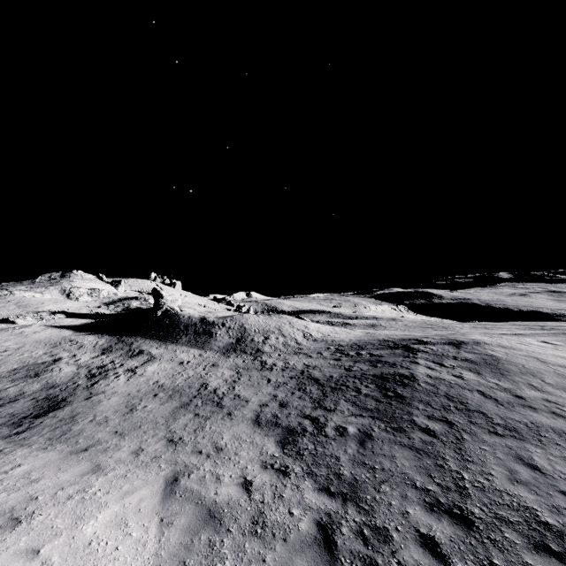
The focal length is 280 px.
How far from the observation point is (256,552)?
5352 mm

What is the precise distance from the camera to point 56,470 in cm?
799

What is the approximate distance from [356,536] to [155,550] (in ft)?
12.9

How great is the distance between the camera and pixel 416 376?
1356 cm

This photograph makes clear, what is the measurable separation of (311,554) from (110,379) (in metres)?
17.1

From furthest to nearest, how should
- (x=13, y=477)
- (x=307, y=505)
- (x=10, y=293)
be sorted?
(x=10, y=293) → (x=13, y=477) → (x=307, y=505)

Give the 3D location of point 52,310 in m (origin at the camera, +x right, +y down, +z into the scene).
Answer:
(-30.25, 3.66, 37.16)

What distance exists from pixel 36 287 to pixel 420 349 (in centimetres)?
5391

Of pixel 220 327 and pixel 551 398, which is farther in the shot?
pixel 220 327

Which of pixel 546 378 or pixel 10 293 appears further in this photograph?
pixel 10 293

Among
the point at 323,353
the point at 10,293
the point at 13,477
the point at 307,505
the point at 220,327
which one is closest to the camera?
the point at 307,505

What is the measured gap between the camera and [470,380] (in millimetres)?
12922

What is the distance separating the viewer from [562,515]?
5.79 m

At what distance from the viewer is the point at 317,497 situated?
264 inches

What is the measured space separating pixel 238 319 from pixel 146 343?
9.87m

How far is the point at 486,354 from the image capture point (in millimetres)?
16422

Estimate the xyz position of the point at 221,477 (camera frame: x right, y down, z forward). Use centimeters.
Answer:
(-163, 515, 751)

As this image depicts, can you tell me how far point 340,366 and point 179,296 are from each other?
5901cm

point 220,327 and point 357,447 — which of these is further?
point 220,327

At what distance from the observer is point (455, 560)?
197 inches

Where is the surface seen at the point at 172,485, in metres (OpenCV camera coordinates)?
(-2.84, 5.17, 7.23)

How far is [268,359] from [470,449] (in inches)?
587

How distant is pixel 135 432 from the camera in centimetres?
1041
